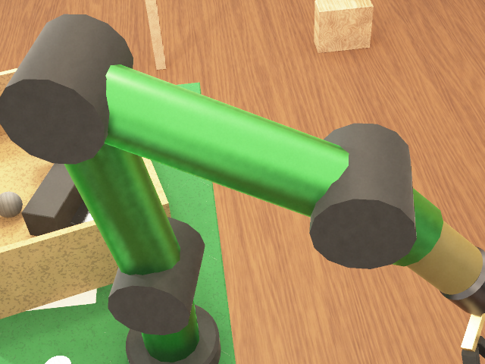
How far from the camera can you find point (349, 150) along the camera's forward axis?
0.57 meters

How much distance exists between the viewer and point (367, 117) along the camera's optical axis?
8.498 feet

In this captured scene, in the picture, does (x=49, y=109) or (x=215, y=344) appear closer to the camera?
(x=49, y=109)

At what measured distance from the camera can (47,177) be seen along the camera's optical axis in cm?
101.2

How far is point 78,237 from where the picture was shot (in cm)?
84.8

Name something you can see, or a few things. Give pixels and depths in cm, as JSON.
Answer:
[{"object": "block", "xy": [52, 202], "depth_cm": 97.1}]

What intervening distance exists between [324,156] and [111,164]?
0.18m

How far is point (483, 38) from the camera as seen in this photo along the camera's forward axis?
2.95m

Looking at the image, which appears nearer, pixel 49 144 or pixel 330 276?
pixel 49 144

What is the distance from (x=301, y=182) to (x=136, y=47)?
2.61 metres

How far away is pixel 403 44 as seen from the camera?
2944 mm

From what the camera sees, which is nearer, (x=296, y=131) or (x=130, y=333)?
(x=296, y=131)

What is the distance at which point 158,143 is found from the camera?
547 mm

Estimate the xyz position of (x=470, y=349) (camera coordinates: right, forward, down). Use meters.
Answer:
(0.220, 0.648, 0.162)

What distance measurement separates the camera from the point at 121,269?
69.0cm

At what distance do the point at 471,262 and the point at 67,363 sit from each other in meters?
0.42

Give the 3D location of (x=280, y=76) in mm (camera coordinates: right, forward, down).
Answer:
(157, 2818, -444)

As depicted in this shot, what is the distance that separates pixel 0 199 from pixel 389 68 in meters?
2.12
